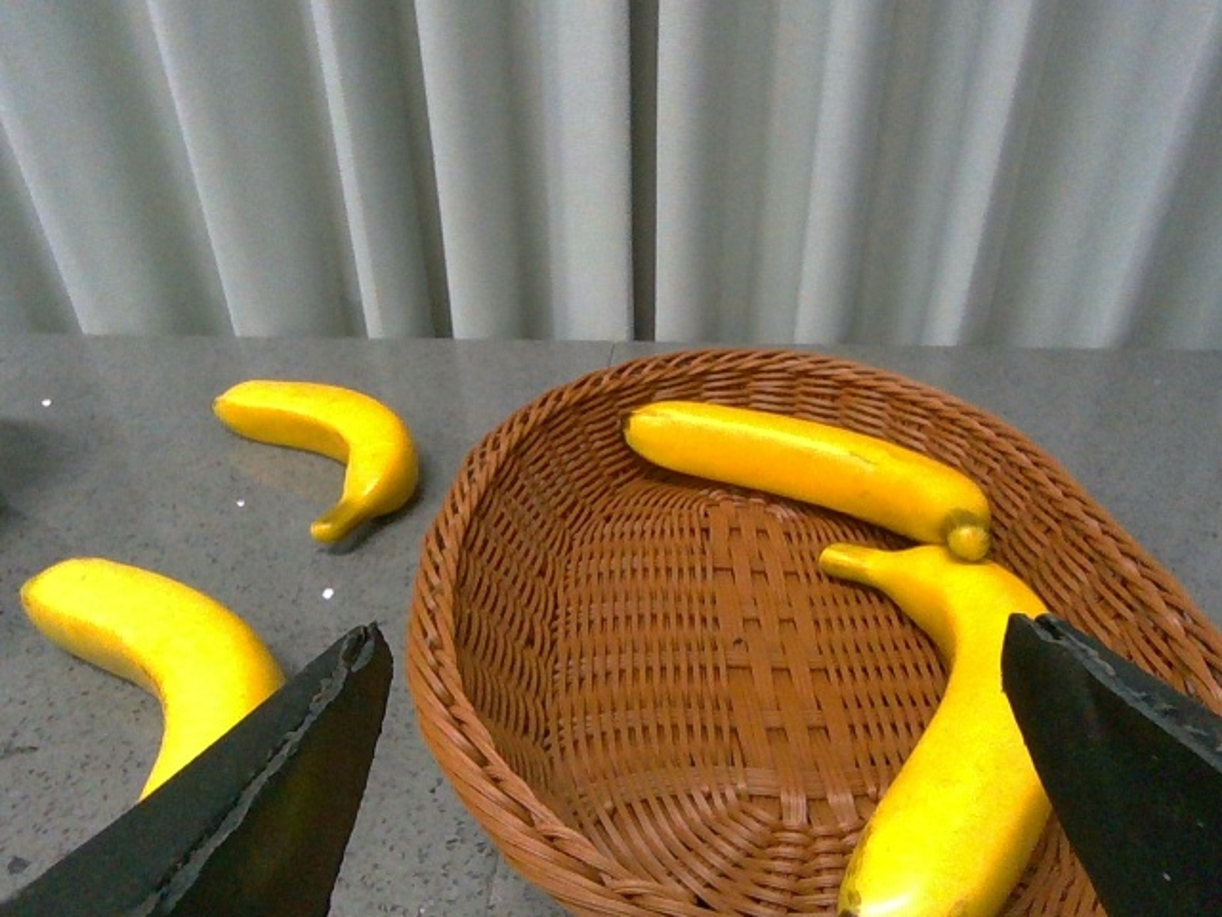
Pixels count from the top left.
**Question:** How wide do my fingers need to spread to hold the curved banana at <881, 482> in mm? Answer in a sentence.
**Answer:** The curved banana at <881, 482> is roughly 39 mm across.

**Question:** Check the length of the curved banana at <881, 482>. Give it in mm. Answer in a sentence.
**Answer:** The estimated length of the curved banana at <881, 482> is 177 mm.

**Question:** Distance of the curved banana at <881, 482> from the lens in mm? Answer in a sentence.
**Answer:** From where the picture was taken, the curved banana at <881, 482> is about 349 mm away.

